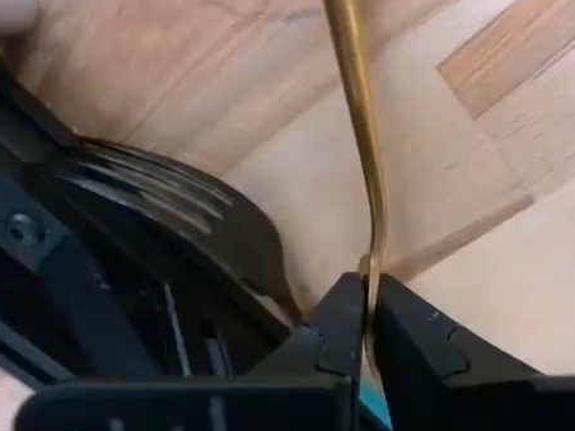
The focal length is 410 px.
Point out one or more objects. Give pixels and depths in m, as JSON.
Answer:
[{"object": "gold utensil", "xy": [355, 127], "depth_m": 0.102}]

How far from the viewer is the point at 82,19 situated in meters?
0.10

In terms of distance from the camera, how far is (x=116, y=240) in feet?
0.36

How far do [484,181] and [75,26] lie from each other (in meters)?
0.11

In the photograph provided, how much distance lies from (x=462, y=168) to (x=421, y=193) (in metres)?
0.01

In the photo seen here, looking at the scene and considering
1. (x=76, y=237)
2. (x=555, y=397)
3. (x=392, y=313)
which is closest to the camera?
(x=555, y=397)

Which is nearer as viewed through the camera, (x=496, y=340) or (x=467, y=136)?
(x=467, y=136)

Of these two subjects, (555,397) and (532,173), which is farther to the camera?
(532,173)

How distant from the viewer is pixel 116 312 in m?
0.11

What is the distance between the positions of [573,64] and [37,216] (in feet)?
0.42

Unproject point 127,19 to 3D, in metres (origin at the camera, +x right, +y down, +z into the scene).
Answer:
(-0.037, -0.046, 0.101)

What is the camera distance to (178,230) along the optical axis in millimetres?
105

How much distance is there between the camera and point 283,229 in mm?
119

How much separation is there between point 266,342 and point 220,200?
0.04 m

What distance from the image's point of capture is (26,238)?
0.345 feet

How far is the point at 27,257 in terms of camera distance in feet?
0.36

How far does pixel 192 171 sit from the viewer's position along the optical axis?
11.5cm

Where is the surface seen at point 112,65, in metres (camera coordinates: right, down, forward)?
(-0.043, -0.037, 0.106)
